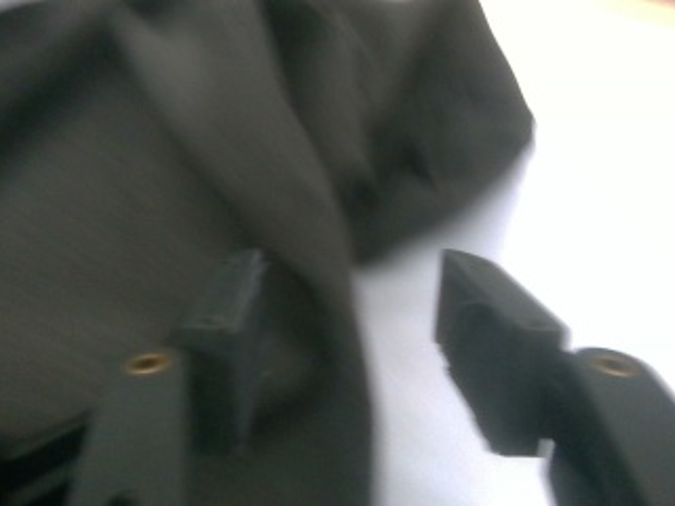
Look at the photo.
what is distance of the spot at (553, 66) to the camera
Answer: ~12.3 inches.
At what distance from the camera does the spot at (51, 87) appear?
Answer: ~5.3 inches.
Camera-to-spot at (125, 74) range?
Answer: ~5.5 inches.
